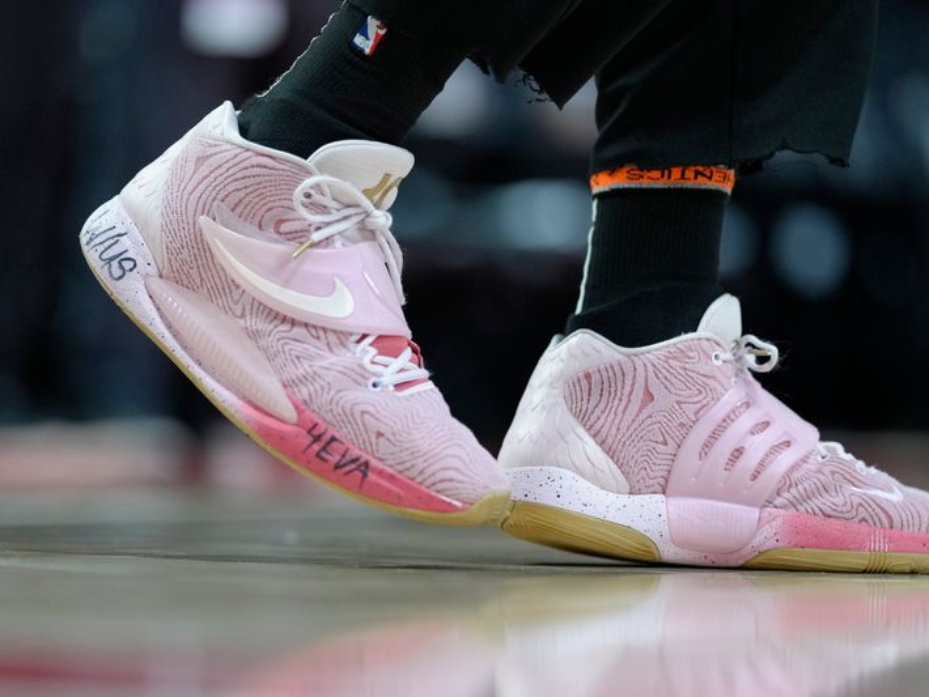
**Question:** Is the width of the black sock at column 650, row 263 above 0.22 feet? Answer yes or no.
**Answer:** Yes.

